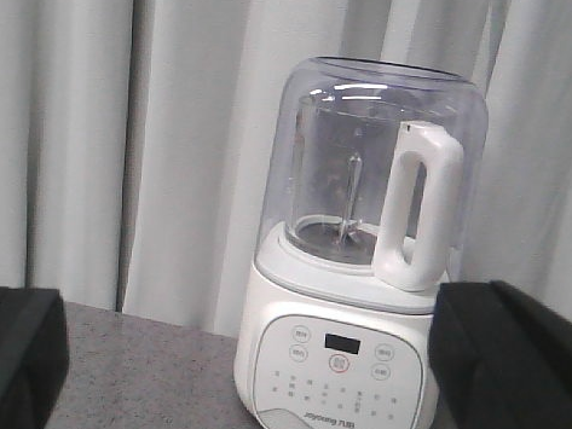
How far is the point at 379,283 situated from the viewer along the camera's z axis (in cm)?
55.8

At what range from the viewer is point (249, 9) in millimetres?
677

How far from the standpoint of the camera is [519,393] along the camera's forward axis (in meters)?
0.082

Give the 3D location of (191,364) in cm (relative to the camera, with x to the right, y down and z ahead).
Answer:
(-10.9, 17.2, 70.1)

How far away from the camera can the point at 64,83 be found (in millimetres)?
728

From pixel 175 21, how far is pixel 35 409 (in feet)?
2.031

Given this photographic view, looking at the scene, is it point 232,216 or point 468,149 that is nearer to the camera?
point 468,149

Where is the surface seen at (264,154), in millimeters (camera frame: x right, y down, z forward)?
(-25, -70, 687)

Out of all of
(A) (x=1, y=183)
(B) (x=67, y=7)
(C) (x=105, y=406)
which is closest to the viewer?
(C) (x=105, y=406)

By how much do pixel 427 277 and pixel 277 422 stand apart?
190mm

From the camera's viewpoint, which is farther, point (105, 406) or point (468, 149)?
point (105, 406)

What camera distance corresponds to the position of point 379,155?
552 mm

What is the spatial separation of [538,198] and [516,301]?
63.2 cm

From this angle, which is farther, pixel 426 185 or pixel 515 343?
pixel 426 185

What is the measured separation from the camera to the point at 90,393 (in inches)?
24.83

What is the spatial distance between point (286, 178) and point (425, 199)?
13.9 centimetres

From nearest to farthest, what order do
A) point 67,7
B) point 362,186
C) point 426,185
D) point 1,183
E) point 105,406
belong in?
point 426,185 → point 362,186 → point 105,406 → point 67,7 → point 1,183

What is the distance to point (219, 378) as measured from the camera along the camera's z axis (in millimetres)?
684

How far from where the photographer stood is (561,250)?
0.700 meters

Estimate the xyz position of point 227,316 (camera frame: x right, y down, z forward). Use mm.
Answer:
(-73, 127, 760)

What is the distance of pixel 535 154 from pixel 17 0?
0.621m

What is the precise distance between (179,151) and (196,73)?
96 millimetres

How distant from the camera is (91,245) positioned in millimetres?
761
